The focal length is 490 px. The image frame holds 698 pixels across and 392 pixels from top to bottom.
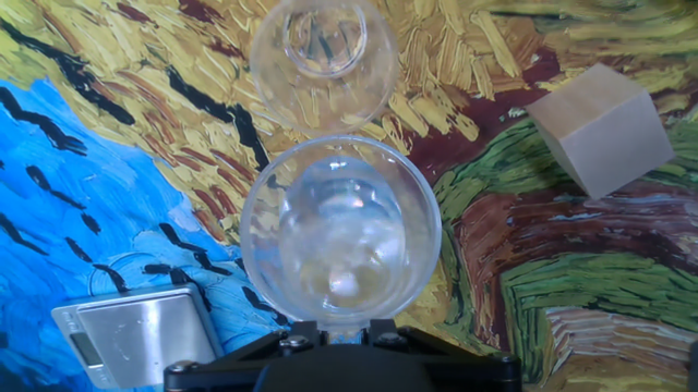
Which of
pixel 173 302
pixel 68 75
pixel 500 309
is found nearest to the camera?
pixel 68 75

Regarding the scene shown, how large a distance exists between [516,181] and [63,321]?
40.0 cm

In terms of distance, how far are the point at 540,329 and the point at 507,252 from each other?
105 millimetres

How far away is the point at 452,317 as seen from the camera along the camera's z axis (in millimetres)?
464

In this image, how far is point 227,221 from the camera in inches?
15.64

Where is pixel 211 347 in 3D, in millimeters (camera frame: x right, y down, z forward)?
(-128, 143, 450)

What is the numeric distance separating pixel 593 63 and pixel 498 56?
6.9cm

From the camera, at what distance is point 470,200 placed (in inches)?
15.81

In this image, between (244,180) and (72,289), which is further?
(72,289)

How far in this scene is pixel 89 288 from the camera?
16.67 inches

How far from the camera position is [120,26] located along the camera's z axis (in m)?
0.32

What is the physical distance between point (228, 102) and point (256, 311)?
19.9cm

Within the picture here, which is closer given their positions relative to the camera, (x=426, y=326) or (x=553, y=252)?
(x=553, y=252)

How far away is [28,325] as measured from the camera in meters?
0.44

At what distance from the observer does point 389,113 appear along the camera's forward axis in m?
0.36

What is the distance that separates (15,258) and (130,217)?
108mm

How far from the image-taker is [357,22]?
32.3cm

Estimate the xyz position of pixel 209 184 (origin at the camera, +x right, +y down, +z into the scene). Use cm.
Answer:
(-10.9, -0.5, 37.9)

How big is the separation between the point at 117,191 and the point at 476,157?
275 millimetres

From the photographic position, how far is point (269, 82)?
0.34 metres

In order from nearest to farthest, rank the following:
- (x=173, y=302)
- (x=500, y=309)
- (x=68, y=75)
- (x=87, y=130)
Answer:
(x=68, y=75)
(x=87, y=130)
(x=173, y=302)
(x=500, y=309)

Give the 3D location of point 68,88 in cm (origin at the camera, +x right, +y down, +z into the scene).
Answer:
(-19.4, -7.0, 33.8)

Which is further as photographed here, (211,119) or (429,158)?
(429,158)
